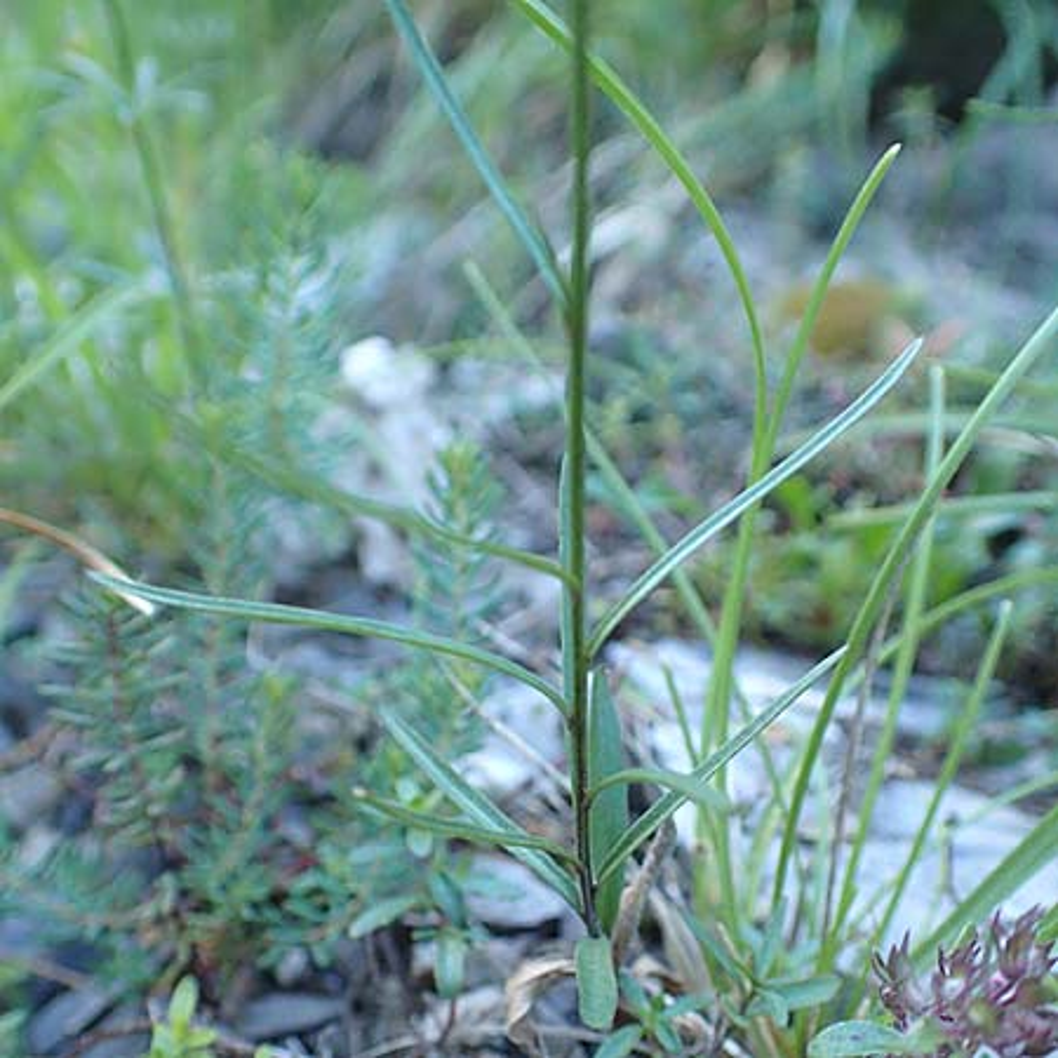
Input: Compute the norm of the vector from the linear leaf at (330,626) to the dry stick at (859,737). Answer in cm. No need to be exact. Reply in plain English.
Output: The distance from the linear leaf at (330,626) to the dry stick at (859,737) is 6 cm.
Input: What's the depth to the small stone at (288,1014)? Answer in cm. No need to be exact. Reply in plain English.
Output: Looking through the camera, the small stone at (288,1014) is about 21 cm away.
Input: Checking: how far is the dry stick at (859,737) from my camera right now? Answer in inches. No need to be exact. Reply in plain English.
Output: The distance between the lens and the dry stick at (859,737) is 7 in.
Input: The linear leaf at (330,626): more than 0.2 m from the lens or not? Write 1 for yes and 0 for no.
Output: 0
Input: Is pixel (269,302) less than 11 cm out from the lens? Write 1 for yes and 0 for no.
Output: 0
